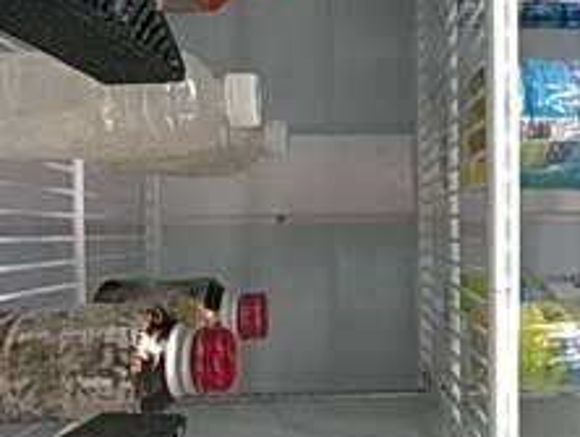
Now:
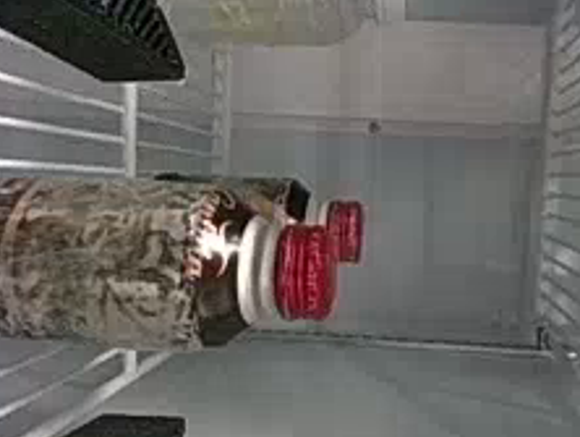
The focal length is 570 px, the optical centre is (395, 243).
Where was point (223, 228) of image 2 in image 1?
[154, 336]
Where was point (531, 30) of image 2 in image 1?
[401, 138]
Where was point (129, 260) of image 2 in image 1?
[91, 364]
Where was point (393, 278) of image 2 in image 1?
[305, 342]
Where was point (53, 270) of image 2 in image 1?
[38, 375]
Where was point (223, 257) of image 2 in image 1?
[155, 356]
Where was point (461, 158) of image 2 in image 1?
[354, 240]
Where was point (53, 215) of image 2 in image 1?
[36, 337]
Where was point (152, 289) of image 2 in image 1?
[108, 382]
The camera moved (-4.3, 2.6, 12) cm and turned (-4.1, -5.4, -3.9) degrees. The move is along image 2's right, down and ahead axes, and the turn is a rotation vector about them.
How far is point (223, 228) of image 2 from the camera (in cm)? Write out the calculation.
In image 1: (154, 336)
Lens distortion: small
Without the rotation = (154, 336) rotated by (4.1, 5.4, 3.9) degrees = (213, 278)
Shift in y = 278 - 228 = 50 px
Pixels from centre = 278 - 243 = 35 px
Depth = (focal length * move down - pixels from centre * move ahead) / shift = (570 * 2.6 - 35 * 12) / 50 = (1482 - 420) / 50 = 1062 / 50 = 21.2 cm
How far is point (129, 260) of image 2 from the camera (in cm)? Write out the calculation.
In image 1: (91, 364)
Lens distortion: small
Without the rotation = (91, 364) rotated by (4.1, 5.4, 3.9) degrees = (154, 300)
Shift in y = 300 - 260 = 40 px
Pixels from centre = 300 - 243 = 57 px
Depth = (focal length * move down - pixels from centre * move ahead) / shift = (570 * 2.6 - 57 * 12) / 40 = (1482 - 684) / 40 = 798 / 40 = 19.9 cm
